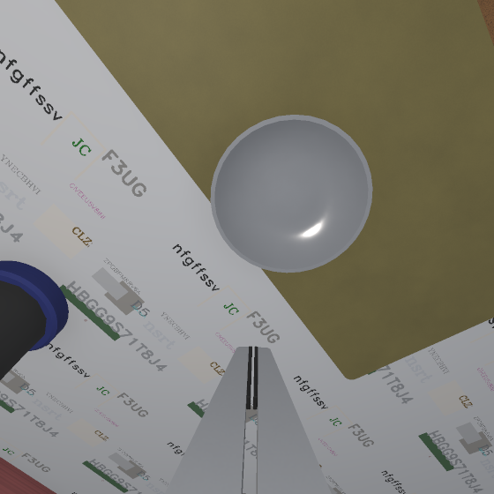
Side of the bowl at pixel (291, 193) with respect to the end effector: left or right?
Right for the bowl at pixel (291, 193).

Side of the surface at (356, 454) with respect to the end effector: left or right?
Right for the surface at (356, 454).

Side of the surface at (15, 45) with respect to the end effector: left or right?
Left for the surface at (15, 45).

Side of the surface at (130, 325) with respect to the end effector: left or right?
Left for the surface at (130, 325).

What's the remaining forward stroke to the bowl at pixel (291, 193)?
14.4 centimeters along the approach axis.

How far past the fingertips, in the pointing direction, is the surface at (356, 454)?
Around 16.1 centimeters to go.

